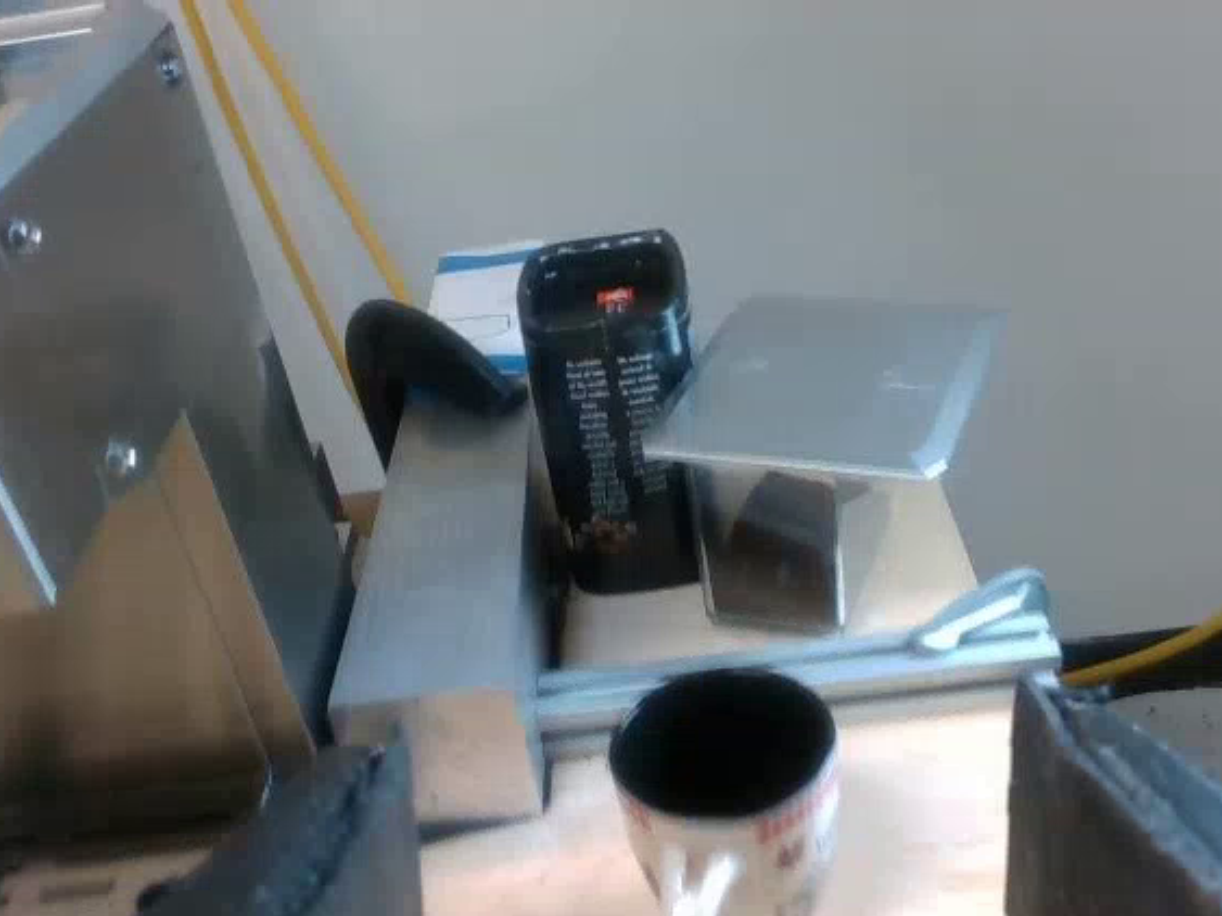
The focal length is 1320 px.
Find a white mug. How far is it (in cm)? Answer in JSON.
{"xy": [723, 836], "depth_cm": 44.3}
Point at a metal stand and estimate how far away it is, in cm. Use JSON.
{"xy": [828, 391], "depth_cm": 61.3}
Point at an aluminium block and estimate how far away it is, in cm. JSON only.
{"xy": [437, 608], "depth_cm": 59.1}
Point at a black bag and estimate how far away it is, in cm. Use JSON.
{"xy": [611, 413], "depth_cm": 65.0}
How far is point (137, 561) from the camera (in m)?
0.49
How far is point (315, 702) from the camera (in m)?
0.56
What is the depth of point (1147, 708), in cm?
170.4
